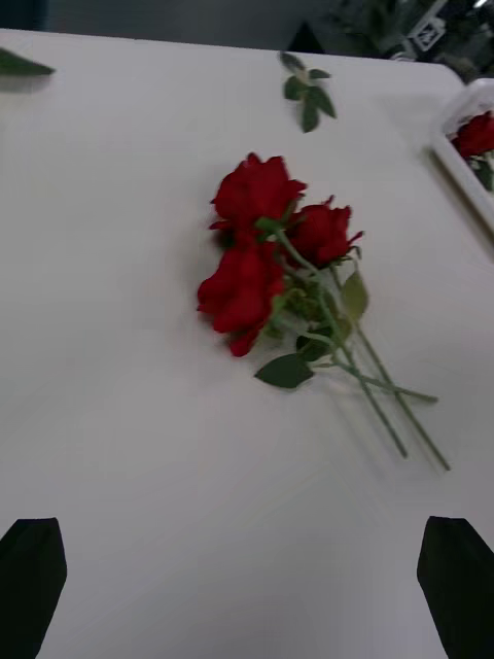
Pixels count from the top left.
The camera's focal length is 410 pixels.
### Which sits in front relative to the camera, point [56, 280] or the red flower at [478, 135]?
point [56, 280]

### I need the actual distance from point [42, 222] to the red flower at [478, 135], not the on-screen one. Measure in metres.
0.748

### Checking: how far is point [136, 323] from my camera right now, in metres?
0.327

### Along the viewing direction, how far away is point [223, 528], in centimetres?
29.6

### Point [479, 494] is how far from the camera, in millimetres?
439

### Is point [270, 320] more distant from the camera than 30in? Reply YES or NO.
NO.

